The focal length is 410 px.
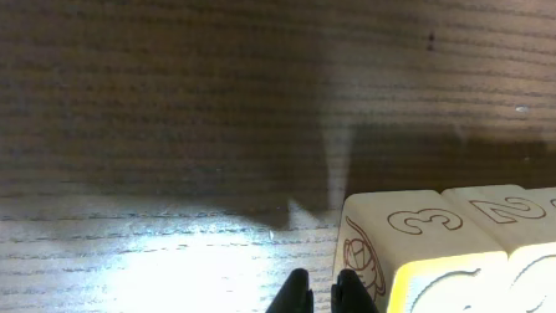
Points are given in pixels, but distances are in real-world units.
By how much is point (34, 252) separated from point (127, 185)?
25mm

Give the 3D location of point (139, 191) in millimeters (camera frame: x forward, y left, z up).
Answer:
(95, 31, -8)

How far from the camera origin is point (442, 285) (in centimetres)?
8.5

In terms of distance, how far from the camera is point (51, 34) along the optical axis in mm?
79

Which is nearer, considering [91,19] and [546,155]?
[91,19]

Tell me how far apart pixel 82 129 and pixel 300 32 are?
0.163 ft

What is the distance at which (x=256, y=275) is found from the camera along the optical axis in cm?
11.1

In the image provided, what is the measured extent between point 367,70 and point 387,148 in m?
0.022

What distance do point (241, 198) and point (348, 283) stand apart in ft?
0.111

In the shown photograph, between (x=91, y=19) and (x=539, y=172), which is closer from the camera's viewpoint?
(x=91, y=19)

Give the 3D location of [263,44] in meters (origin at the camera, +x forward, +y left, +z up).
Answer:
(0.087, 0.003, 0.024)

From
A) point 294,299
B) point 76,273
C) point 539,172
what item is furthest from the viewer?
point 539,172

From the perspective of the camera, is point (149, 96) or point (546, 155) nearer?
point (149, 96)

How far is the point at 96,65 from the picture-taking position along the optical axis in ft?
0.271

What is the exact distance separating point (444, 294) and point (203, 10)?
0.080 meters

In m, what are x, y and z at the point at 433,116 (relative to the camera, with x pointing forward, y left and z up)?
(0.104, -0.041, 0.011)

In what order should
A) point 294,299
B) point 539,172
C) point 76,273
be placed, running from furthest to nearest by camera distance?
point 539,172, point 76,273, point 294,299

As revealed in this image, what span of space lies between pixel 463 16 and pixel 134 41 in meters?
0.076

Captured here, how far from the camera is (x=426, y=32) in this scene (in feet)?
0.309

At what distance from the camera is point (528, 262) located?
89mm

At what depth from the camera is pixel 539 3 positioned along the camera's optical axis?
0.320 ft

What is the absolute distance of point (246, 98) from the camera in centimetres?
9.1

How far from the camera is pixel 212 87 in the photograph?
89 mm
